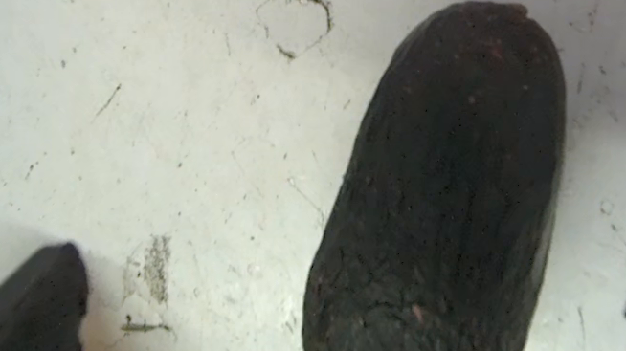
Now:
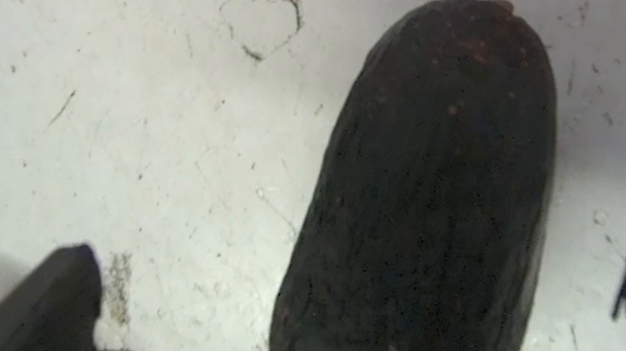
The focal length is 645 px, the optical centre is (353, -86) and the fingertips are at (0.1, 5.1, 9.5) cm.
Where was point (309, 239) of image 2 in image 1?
[341, 215]
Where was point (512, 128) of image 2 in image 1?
[526, 119]
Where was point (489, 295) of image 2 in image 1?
[503, 264]
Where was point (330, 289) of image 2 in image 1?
[361, 258]
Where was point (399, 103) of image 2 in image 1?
[424, 93]
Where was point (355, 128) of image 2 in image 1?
[383, 116]
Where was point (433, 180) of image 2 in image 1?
[453, 162]
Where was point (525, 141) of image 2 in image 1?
[537, 130]
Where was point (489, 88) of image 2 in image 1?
[505, 81]
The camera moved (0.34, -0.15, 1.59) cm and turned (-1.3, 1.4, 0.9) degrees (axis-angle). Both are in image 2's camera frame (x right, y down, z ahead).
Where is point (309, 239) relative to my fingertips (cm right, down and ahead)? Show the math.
Match in image 1: (341, 215)
Lens distortion: small
Corrected for the turn = (341, 215) rotated by (1.3, -1.4, -0.9) degrees = (330, 198)
Disparity in y = 198 - 239 = -41 px
Pixels from centre = 198 - (-86) = 284 px
Depth = (focal length * move down - pixels from centre * move ahead) / disparity = (645 * (-0.15) - 284 * 1.59) / (-41) = (-96.75 - 451.56) / (-41) = -548.31 / (-41) = 13.4 cm
Right of the camera ~ -0.9 cm
Down from the camera ~ 6.3 cm
From the fingertips = (right, down, depth) - fingertips = (-0.9, 6.3, 13.4) - (0.1, 5.1, 9.5) = (-1.0, 1.2, 3.9) cm
Is that point where the fingertips would close? no
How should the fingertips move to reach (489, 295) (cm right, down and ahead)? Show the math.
Match in image 1: (503, 264)
Lens distortion: small
Corrected for the turn = (503, 264) rotated by (1.3, -1.4, -0.9) degrees = (490, 241)
Disparity in y = 241 - 295 = -54 px
Pixels from centre = 241 - (-86) = 327 px
Depth = (focal length * move down - pixels from centre * move ahead) / disparity = (645 * (-0.15) - 327 * 1.59) / (-54) = (-96.75 - 519.93) / (-54) = -616.68 / (-54) = 11.4 cm
Right of the camera ~ 2.4 cm
Down from the camera ~ 6.3 cm
From the fingertips = (right, down, depth) - fingertips = (2.4, 6.3, 11.4) - (0.1, 5.1, 9.5) = (2.3, 1.2, 1.9) cm
Is that point where the fingertips would close? no
